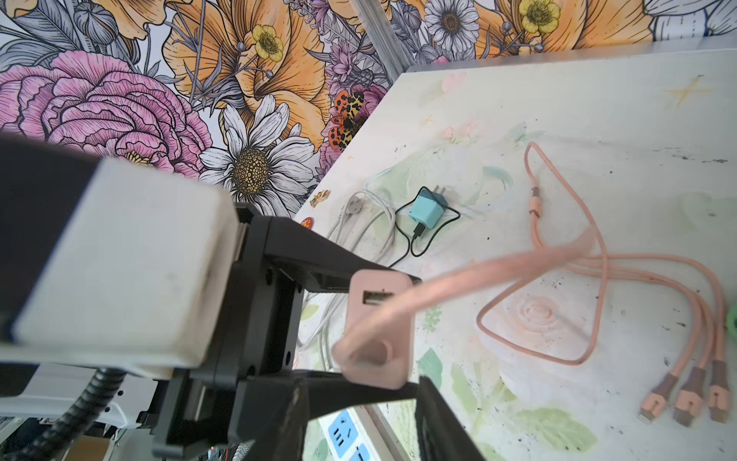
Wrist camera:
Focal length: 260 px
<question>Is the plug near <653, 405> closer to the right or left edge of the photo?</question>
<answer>right</answer>
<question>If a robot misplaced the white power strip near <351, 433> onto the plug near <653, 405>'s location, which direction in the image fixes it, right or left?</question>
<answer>left</answer>
